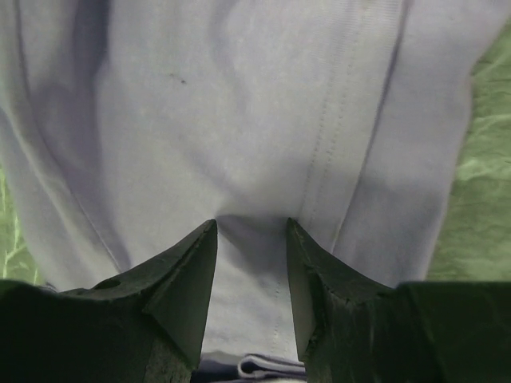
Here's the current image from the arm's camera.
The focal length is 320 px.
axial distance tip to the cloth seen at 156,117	0.046 m
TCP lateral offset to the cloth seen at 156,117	0.047 m left
